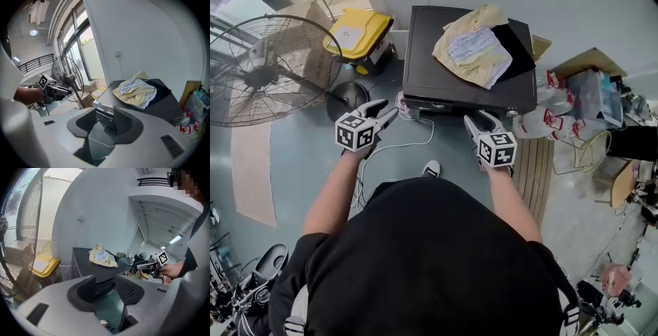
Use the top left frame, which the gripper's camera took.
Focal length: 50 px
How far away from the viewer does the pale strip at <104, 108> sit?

30.4 centimeters.

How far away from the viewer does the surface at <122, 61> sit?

77.5 centimeters.

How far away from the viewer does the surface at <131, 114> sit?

6.3 centimeters.

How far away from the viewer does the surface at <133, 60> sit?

67.6 centimeters.

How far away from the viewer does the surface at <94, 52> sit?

133.3 centimeters.

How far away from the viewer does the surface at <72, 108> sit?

154.8 centimeters.

